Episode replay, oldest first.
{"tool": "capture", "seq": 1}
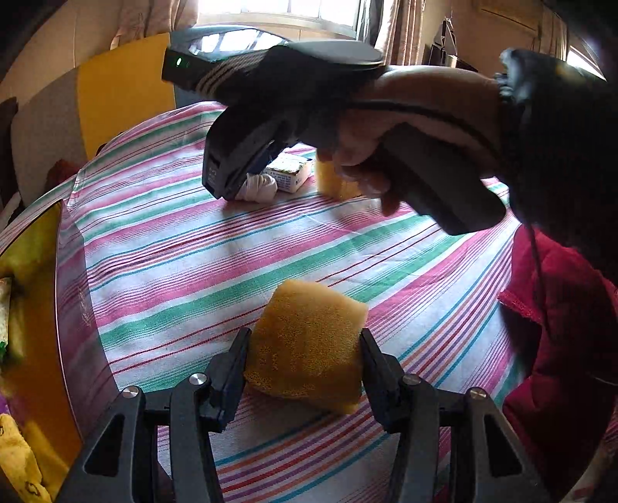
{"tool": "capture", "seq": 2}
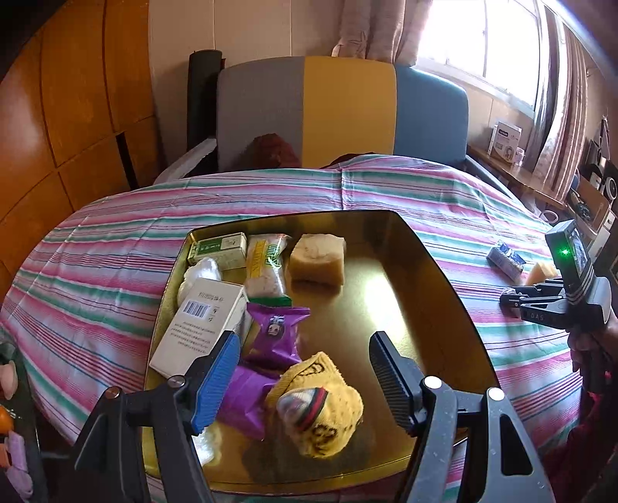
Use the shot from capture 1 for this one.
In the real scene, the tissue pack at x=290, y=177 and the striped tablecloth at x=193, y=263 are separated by 133 mm, point to point.
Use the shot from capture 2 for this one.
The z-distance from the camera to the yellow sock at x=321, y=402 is 138 mm.
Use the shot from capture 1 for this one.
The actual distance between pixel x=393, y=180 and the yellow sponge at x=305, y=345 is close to 94 mm.
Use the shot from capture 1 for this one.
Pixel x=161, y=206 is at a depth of 219 mm.
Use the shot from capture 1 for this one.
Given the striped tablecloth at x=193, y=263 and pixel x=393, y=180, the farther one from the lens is the striped tablecloth at x=193, y=263.
